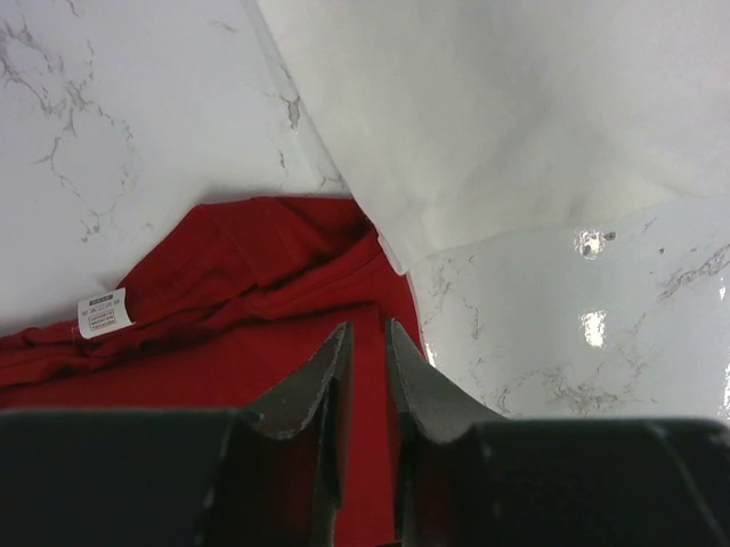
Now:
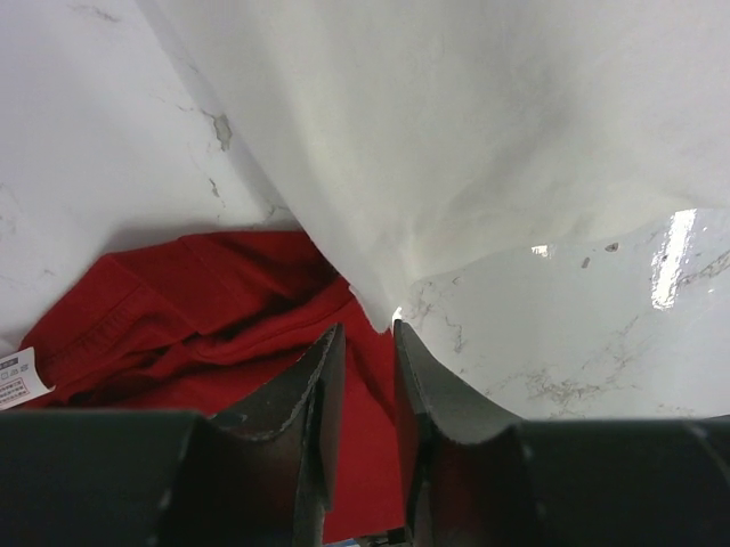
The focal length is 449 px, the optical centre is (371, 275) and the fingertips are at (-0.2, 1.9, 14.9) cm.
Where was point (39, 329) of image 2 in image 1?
[132, 275]
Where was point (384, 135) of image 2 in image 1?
[413, 117]
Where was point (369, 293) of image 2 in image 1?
[396, 250]
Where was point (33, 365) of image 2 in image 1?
[123, 301]
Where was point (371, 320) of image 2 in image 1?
[398, 273]
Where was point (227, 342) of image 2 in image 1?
[276, 291]
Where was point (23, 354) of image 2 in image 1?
[117, 293]
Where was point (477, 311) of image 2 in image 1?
[492, 294]
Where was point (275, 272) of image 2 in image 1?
[321, 234]
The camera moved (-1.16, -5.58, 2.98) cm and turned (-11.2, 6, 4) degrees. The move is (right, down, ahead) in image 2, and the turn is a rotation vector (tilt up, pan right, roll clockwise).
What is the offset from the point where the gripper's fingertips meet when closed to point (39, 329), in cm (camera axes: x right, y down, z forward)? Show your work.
Same point in image 1: (132, 275)
Lens distortion: small
Corrected for the turn = (132, 275) rotated by (11.2, -6, -4) degrees = (61, 203)
Parallax in y = 203 - 329 = -126 px
Pixels from centre = 203 - 275 = -72 px
Depth = (focal length × move down - pixels from centre × move ahead) / parallax = (449 × (-5.58) - (-72) × 2.98) / (-126) = (-2505.42 - (-214.56)) / (-126) = -2290.86 / (-126) = 18.2 cm
Right of the camera ≈ -13.7 cm
Down from the camera ≈ 2.3 cm
Offset = (right, down, depth) - fingertips = (-13.7, 2.3, 18.2) - (-0.2, 1.9, 14.9) = (-13.5, 0.4, 3.3) cm
Between the fingers? no
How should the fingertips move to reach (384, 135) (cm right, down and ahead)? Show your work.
Same point in image 1: (413, 117)
Lens distortion: small
Corrected for the turn = (413, 117) rotated by (11.2, -6, -4) degrees = (352, 9)
Parallax in y = 9 - 135 = -126 px
Pixels from centre = 9 - 275 = -266 px
Depth = (focal length × move down - pixels from centre × move ahead) / parallax = (449 × (-5.58) - (-266) × 2.98) / (-126) = (-2505.42 - (-792.68)) / (-126) = -1712.74 / (-126) = 13.6 cm
Right of the camera = (x - centre x) × depth / focal length = (384 - 371) × 13.6 / 449 = 0.4 cm
Down from the camera = (y - centre y) × depth / focal length = (135 - 275) × 13.6 / 449 = -4.2 cm
Offset = (right, down, depth) - fingertips = (0.4, -4.2, 13.6) - (-0.2, 1.9, 14.9) = (0.6, -6.1, -1.3) cm
Between the fingers? no
